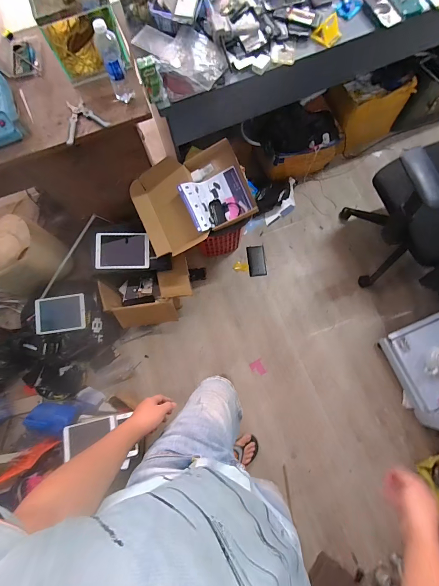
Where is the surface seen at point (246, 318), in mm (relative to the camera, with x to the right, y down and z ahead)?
(137, 129, 1494)

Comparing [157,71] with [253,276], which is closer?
[157,71]

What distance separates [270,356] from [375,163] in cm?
123.4

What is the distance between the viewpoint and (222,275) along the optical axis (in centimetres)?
155.1

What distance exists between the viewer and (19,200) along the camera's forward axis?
5.082 feet

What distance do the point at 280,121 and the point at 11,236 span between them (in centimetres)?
133.8

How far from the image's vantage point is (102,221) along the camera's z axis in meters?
1.311

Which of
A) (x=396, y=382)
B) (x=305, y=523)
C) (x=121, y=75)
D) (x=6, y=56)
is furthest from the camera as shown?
(x=396, y=382)

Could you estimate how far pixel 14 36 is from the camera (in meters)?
1.022

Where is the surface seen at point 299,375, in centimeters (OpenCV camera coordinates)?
(38.6, 39.8, 141.8)

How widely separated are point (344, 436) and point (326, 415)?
0.371 feet

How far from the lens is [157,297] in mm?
1464

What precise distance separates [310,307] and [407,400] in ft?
1.923

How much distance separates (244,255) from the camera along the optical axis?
61.45 inches

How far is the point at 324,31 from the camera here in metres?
0.973

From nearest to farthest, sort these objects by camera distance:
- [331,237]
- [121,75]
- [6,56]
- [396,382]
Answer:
[121,75], [6,56], [396,382], [331,237]

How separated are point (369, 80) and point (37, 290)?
1916 mm

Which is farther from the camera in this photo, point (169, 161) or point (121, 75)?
point (169, 161)

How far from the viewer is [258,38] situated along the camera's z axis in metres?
0.957

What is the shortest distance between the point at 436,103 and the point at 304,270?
1095 mm

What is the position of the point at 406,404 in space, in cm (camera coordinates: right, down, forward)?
(83.8, 49.9, 131.6)

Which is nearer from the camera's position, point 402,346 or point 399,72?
point 402,346

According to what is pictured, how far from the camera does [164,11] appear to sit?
95.5 cm
